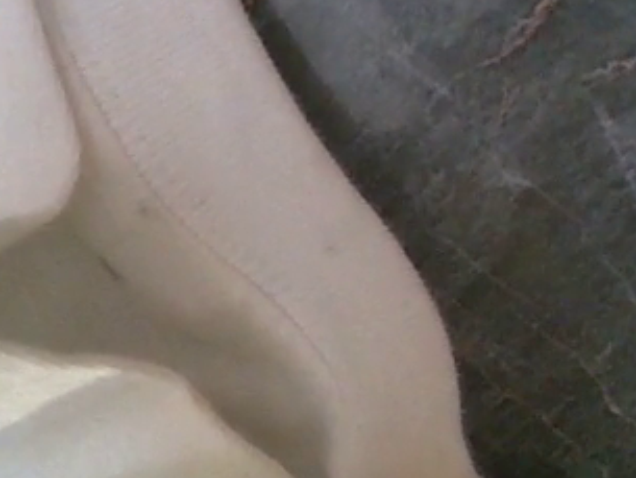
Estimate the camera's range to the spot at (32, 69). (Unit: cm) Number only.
9.9
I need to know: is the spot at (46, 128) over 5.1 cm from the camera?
yes
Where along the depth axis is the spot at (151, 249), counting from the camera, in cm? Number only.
10.4
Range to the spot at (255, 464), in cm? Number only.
10.2
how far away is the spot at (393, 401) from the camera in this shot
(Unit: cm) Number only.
9.8
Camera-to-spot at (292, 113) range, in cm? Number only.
9.8
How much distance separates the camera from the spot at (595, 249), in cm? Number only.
9.6
